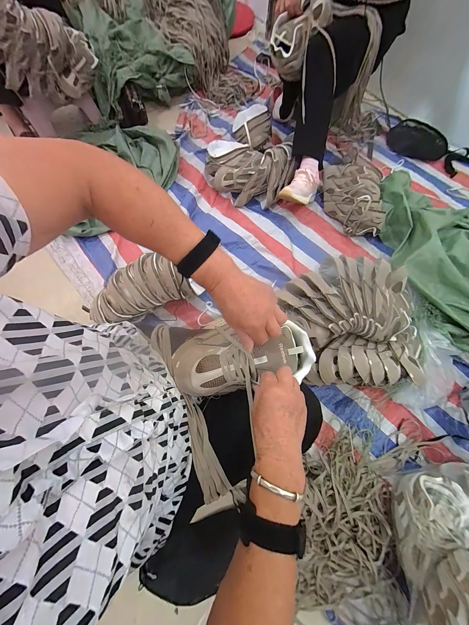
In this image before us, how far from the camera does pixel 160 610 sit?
61.7 centimetres

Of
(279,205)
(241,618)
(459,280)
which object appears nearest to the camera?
(241,618)

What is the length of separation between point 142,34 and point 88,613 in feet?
5.934

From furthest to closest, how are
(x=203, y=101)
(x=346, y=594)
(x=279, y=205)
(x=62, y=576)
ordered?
(x=203, y=101) → (x=279, y=205) → (x=346, y=594) → (x=62, y=576)

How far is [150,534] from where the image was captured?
30.1 cm

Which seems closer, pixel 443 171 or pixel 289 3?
pixel 289 3

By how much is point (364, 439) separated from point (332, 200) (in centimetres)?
89.8

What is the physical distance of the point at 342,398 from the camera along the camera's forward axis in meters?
0.764

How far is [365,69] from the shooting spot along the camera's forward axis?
0.940 meters

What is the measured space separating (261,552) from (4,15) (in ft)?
4.673

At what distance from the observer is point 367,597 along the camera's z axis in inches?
23.83

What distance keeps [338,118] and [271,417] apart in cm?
143.6

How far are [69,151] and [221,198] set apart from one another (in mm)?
898

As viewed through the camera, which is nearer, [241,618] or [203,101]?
[241,618]

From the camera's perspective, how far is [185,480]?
33.2 cm

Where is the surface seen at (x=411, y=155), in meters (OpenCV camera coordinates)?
(0.884, -0.787, 1.144)

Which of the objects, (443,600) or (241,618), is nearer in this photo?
(241,618)

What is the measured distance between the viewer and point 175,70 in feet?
3.721

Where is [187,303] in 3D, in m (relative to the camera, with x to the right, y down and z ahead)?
(-0.177, -0.035, 0.861)

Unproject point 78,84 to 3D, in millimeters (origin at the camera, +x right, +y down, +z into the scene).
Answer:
(-632, -926, 928)

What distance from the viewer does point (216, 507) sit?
66.6 centimetres

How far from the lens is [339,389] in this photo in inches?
30.72

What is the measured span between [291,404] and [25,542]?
0.254 meters
